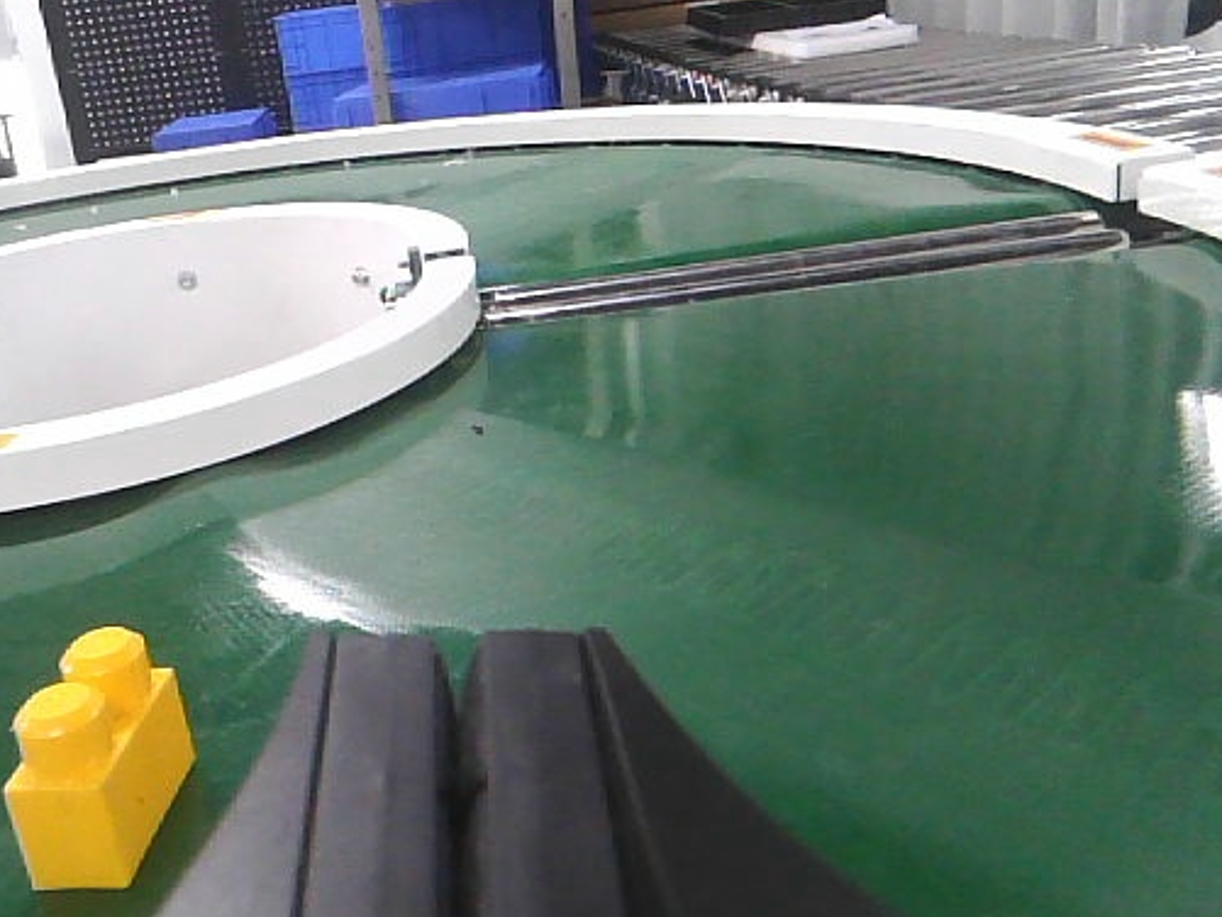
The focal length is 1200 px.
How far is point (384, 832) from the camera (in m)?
0.09
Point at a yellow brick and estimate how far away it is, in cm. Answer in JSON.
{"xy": [96, 759], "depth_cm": 35.5}
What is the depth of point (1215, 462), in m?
0.53
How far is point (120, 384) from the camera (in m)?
1.23
